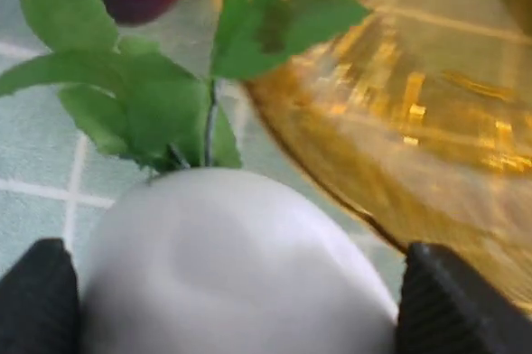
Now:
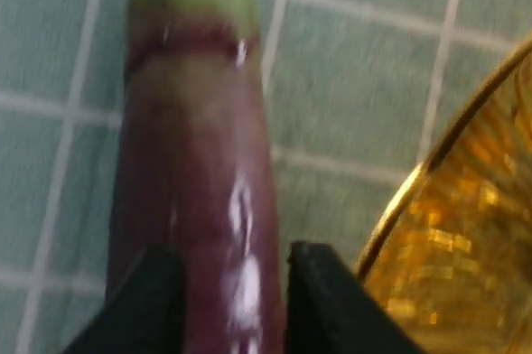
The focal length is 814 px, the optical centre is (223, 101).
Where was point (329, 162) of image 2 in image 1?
out of view
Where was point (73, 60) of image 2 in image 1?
out of view
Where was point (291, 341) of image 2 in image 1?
on the gripper
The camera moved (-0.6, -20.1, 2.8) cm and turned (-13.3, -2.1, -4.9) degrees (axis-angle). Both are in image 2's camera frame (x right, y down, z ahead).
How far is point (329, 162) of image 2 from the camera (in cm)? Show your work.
In image 1: out of view, so can't triangulate
Depth by eye ≈ 21.7 cm
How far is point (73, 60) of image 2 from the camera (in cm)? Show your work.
In image 1: out of view, so can't triangulate
Depth by eye ≈ 20.0 cm
